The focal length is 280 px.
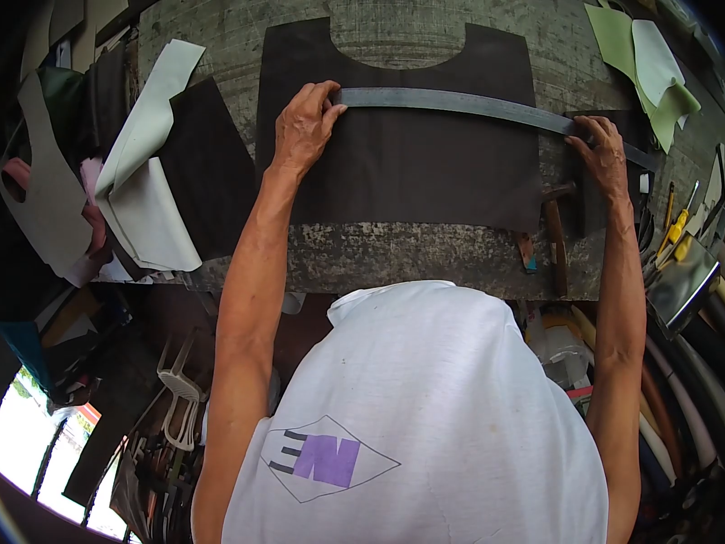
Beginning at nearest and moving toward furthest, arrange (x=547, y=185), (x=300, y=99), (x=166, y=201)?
(x=300, y=99) < (x=547, y=185) < (x=166, y=201)

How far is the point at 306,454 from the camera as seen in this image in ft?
0.610

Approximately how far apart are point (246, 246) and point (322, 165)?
18.2cm

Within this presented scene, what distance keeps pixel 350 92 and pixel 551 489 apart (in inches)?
19.56

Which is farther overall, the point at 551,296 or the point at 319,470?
the point at 551,296

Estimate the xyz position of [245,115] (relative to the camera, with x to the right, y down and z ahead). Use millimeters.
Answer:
(-181, -245, 356)

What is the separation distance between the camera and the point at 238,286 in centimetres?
29.6

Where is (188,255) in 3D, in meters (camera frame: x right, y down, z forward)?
(-0.347, -0.037, 0.479)

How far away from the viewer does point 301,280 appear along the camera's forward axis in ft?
1.722

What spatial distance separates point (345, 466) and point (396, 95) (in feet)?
1.393

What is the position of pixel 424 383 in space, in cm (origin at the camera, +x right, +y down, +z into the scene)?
(5.4, 9.6, 22.4)

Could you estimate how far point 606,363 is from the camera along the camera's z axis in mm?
243

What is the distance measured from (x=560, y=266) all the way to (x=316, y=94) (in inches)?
19.32

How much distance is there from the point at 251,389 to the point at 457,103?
432mm

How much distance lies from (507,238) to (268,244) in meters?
0.381

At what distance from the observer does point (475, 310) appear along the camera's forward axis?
1.023 feet

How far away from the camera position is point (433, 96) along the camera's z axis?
319 mm

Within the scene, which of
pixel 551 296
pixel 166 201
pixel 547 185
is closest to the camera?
pixel 547 185

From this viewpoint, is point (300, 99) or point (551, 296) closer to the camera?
point (300, 99)

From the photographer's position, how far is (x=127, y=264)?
1.630 ft

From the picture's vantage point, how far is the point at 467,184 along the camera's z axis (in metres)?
0.393

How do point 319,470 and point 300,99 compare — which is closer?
point 319,470

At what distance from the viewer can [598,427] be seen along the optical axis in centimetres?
18.6
